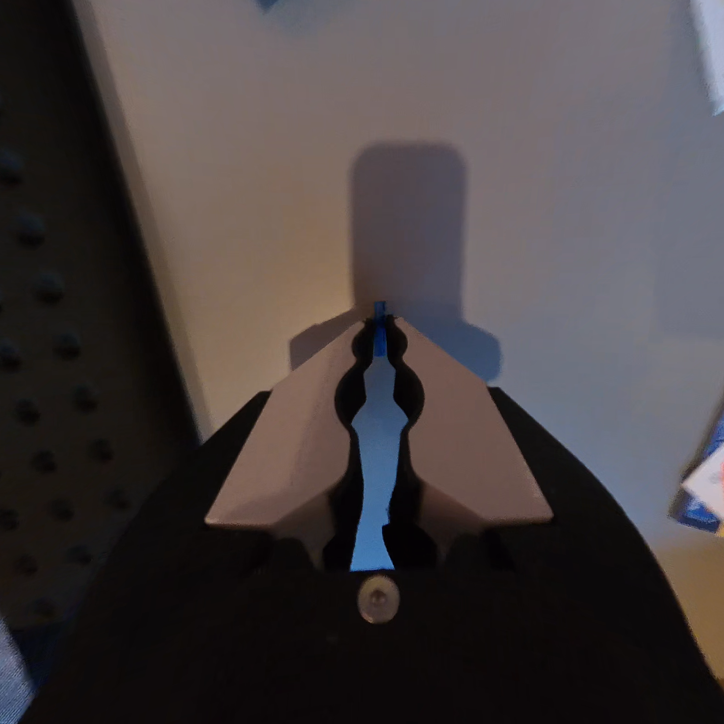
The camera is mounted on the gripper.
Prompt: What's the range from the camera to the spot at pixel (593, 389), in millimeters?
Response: 158

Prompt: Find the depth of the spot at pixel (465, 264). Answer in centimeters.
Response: 15.1

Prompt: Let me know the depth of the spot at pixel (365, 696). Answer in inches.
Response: 1.7

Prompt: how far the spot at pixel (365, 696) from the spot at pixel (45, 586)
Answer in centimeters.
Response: 19.1

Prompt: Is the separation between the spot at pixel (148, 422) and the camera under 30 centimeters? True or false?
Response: true

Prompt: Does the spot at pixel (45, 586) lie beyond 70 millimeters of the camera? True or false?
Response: true

